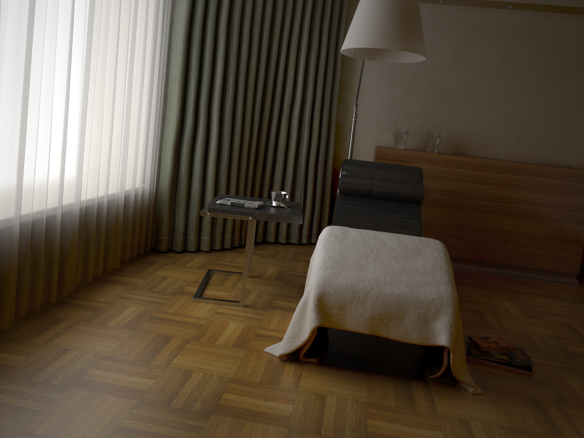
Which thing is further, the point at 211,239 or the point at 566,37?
the point at 566,37

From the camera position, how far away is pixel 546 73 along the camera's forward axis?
13.7 ft

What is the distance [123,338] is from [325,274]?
3.02ft

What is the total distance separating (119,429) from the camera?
164 centimetres

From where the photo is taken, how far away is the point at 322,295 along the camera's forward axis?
2129mm

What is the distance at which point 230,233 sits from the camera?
3.86 m

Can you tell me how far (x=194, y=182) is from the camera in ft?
11.8

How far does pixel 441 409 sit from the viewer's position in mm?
1964

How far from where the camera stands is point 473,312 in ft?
10.1

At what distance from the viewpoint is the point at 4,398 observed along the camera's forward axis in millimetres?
1728

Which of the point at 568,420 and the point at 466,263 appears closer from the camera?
the point at 568,420

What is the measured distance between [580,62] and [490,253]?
1.78 m

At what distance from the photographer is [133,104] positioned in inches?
118

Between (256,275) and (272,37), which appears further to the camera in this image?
(272,37)

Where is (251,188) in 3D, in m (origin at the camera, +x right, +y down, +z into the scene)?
(-0.32, -0.24, 3.94)

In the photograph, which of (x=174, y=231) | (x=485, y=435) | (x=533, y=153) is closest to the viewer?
(x=485, y=435)

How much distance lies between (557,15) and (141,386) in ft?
13.9

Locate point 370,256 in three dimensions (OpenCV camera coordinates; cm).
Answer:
(35, 17, 231)

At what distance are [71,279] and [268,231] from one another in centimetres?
188

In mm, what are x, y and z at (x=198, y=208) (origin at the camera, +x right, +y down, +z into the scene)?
(-672, -75, 3639)

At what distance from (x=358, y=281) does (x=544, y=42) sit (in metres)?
3.23

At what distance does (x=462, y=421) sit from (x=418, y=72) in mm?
3189

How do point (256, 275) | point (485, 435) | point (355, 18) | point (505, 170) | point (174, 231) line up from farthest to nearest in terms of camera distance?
1. point (505, 170)
2. point (174, 231)
3. point (256, 275)
4. point (355, 18)
5. point (485, 435)
